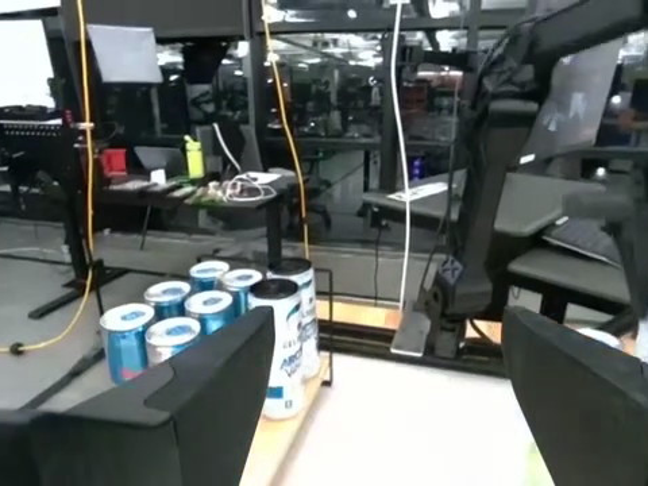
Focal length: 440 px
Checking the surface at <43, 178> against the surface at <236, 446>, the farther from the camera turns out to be the surface at <43, 178>.
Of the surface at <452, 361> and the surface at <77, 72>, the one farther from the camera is the surface at <77, 72>.
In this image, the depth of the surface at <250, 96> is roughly 11.3 feet.
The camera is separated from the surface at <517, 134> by 1.7 feet.
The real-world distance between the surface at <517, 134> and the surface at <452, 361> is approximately 1.1 feet.
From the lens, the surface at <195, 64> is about 11.6 feet away.
